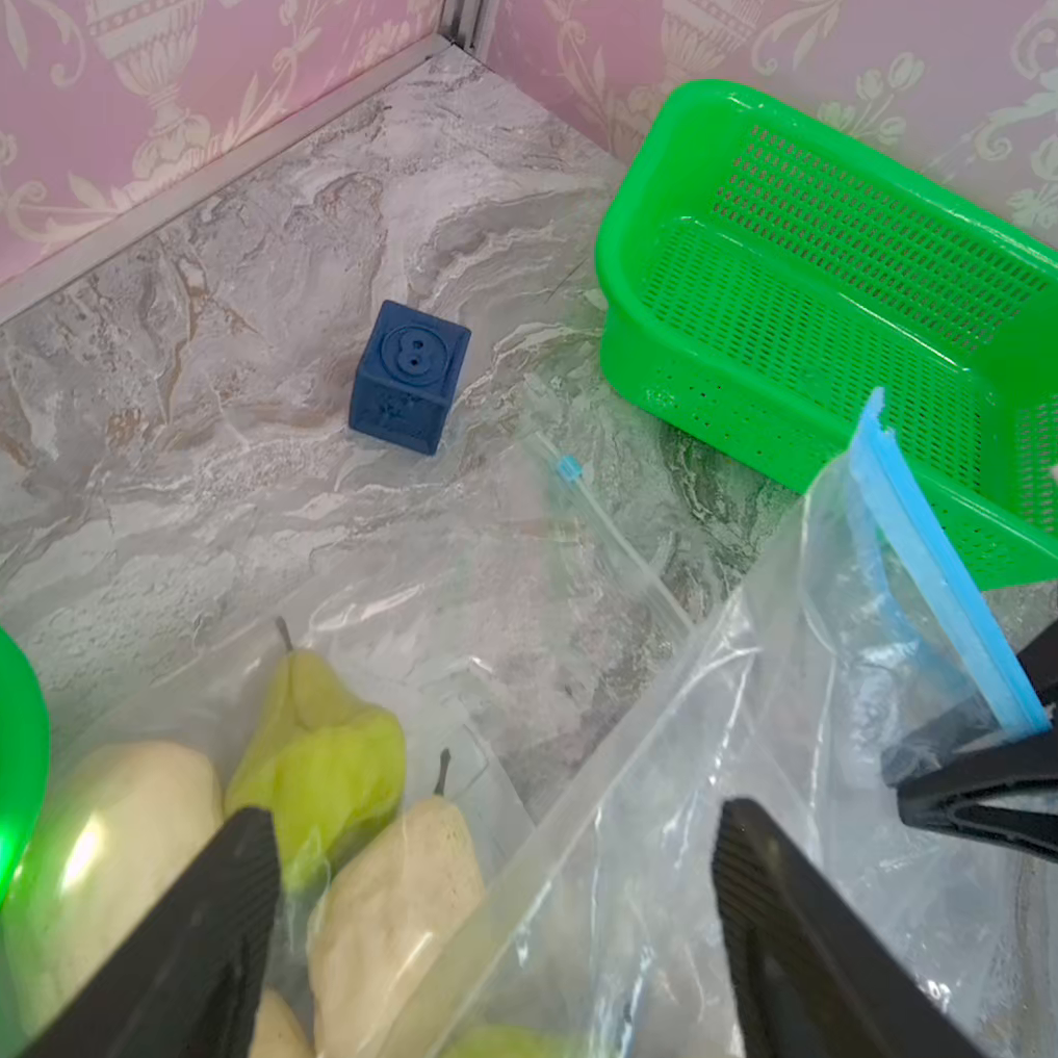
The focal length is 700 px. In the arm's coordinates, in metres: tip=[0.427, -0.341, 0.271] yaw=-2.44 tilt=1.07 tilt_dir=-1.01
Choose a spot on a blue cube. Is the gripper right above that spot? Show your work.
Blue cube: pixel (409, 377)
Where the gripper would land: (368, 892)
Error right in the picture ≈ -0.001 m
Error up in the picture ≈ 0.226 m
Picture right, in the arm's axes = (cos(yaw), sin(yaw)) = (cos(-2.44), sin(-2.44)) = (-0.764, -0.645)
Picture up, in the arm's axes = (-sin(yaw), cos(yaw)) = (0.645, -0.764)
Move = error right · picture right + error up · picture up = -0.001 · (-0.764, -0.645) + 0.226 · (0.645, -0.764) = (0.147, -0.172) m
Target = tip + move = (0.427, -0.341) + (0.147, -0.172) = (0.574, -0.513) m
Length of the move = √(0.147² + (-0.172)²) = 0.226 m
Lined up (within 0.02 m)? 0.226 ≥ 0.02, so no
